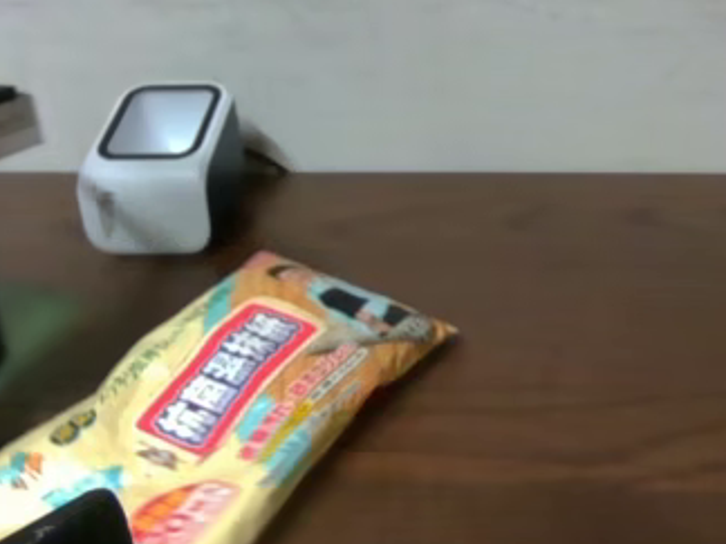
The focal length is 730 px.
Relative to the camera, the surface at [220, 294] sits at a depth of 38 centimeters.
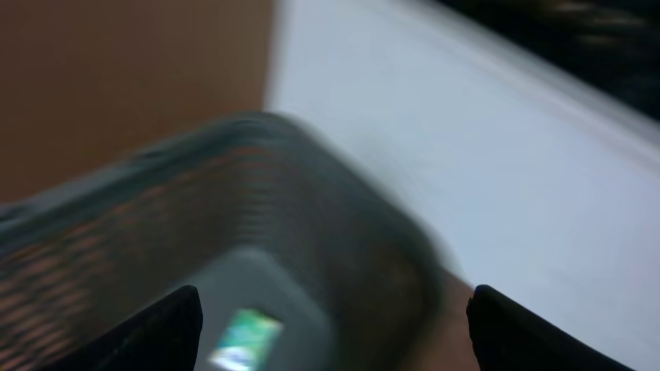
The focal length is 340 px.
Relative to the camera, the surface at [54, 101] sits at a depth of 40 centimeters.
